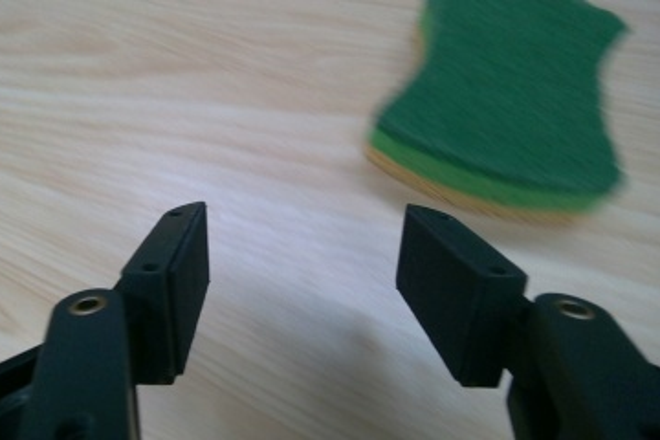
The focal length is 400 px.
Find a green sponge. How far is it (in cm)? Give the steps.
Pixel: (490, 127)
Endpoints: (390, 102), (597, 107)
Size in the image = sqrt((597 - 390)^2 + (107 - 102)^2) = 207 px
Physical size ≈ 6.9 cm
Distance from the camera = focal length * physical size / size in the image = 400 * 6.9 / 207 = 13.3 cm
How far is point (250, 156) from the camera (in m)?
0.160
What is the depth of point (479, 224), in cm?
14.3
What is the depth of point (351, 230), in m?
0.143
